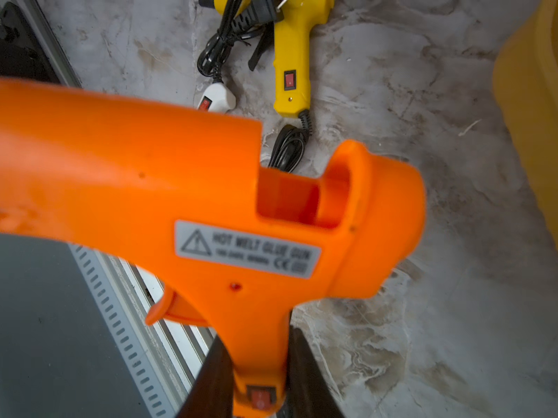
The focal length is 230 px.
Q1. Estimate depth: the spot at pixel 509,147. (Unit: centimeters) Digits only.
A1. 19.6

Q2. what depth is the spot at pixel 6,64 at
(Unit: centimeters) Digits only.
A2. 25.9

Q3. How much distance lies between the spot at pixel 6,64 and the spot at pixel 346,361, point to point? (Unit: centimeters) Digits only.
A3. 50.2

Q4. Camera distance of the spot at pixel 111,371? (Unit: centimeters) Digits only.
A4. 30.5

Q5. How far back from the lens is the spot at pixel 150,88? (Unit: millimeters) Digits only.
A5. 264

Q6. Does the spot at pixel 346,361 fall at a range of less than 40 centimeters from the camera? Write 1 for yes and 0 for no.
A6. 1

